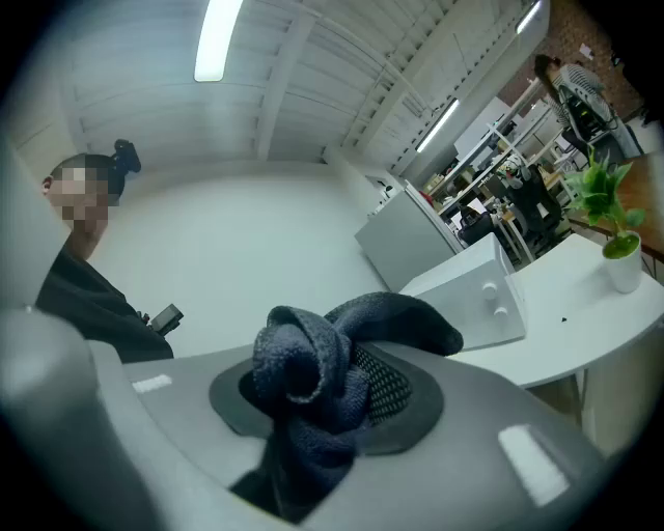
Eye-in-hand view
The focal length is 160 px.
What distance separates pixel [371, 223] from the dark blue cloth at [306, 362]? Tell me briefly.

41.3 inches or so.

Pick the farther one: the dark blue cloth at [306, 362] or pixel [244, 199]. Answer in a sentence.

Pixel [244, 199] is the farther one.

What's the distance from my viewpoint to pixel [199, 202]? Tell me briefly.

About 35.9 inches from the camera.

